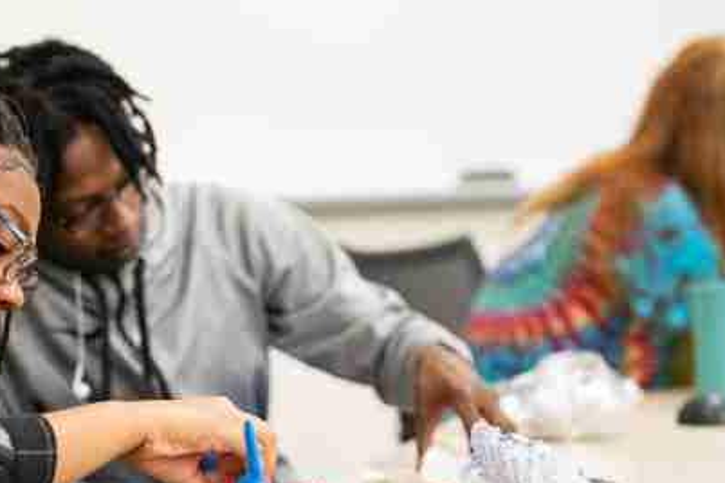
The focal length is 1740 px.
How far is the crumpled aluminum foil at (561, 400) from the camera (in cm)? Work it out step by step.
Edges: (496, 390), (641, 390)
Real size ≈ 19.9 cm
Size in the image = 641 − 496 = 145 px
Depth = focal length × real size / size in the image = 1740 × 19.9 / 145 = 238.8 cm
